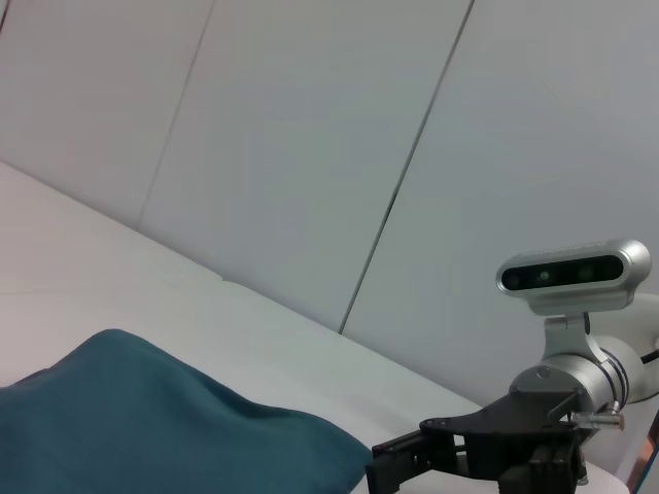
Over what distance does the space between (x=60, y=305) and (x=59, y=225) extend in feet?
0.983

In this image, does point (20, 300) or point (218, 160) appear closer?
point (20, 300)

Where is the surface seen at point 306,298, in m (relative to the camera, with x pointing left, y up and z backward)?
(0.024, -0.070, -0.921)

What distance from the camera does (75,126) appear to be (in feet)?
3.470

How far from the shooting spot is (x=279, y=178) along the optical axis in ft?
3.063

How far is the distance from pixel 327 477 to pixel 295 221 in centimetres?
58.7

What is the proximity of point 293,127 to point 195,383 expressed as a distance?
0.582 metres

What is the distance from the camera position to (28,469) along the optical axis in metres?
0.293

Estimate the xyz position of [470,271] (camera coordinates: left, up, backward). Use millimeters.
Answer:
(-197, -26, -840)

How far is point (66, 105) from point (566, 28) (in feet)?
2.568

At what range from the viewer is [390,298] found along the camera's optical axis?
87.7 cm

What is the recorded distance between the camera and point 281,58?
3.046 ft

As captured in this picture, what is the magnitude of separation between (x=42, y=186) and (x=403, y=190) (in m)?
0.603

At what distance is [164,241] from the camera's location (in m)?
1.005

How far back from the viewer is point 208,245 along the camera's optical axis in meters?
0.978

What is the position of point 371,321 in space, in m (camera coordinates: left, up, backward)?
(-0.069, -0.100, -0.888)

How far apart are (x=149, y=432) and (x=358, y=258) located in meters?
0.568

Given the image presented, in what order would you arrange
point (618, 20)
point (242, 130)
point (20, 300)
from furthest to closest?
point (242, 130), point (618, 20), point (20, 300)

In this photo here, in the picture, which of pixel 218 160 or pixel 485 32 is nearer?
pixel 485 32

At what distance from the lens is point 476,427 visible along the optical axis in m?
0.363

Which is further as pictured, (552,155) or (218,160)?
(218,160)

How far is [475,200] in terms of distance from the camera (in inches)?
32.81

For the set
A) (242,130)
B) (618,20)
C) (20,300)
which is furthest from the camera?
(242,130)
